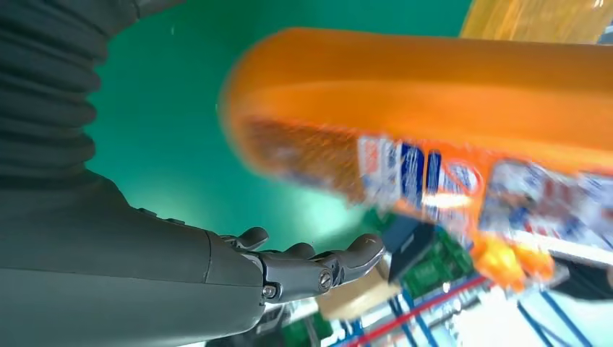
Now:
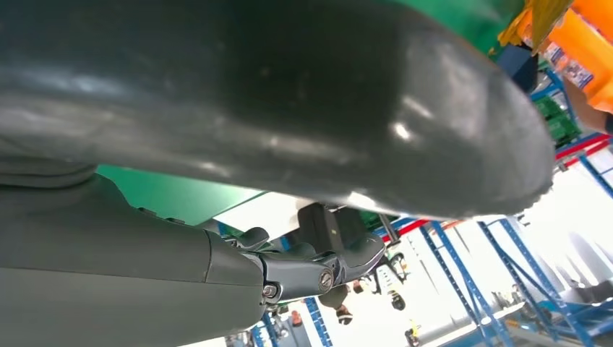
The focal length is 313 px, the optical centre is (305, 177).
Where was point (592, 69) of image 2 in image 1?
[472, 235]
